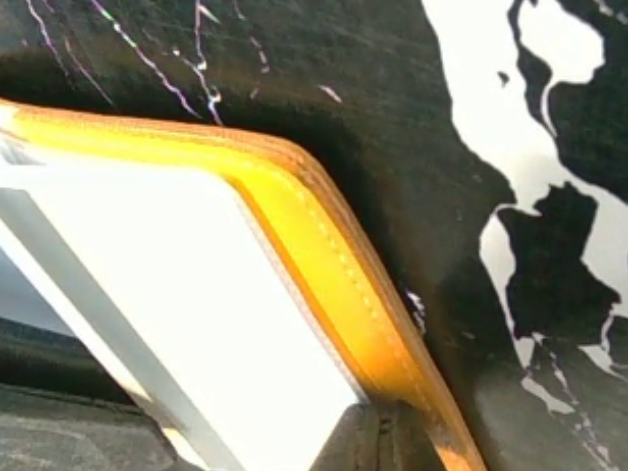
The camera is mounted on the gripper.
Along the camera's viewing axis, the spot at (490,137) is 9 centimetres out.
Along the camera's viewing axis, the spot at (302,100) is 10 centimetres out.
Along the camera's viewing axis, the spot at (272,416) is 16 centimetres out.
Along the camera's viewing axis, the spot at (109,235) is 14 centimetres out.
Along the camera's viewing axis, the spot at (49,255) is 15 centimetres out.
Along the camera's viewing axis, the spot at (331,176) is 11 centimetres out.
